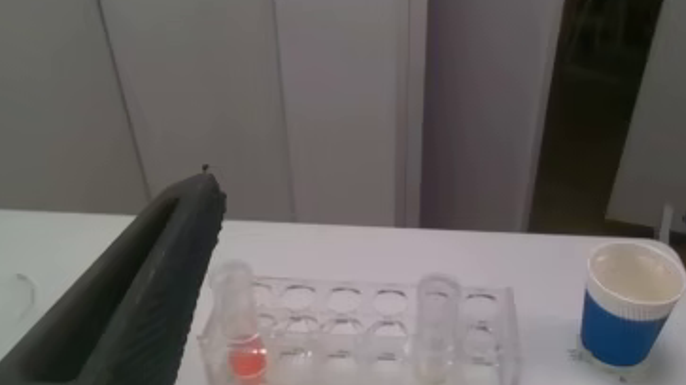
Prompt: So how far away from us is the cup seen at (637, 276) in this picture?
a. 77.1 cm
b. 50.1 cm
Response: b

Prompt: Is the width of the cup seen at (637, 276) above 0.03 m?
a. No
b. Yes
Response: b

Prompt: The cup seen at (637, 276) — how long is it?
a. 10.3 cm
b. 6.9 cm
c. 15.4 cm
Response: a

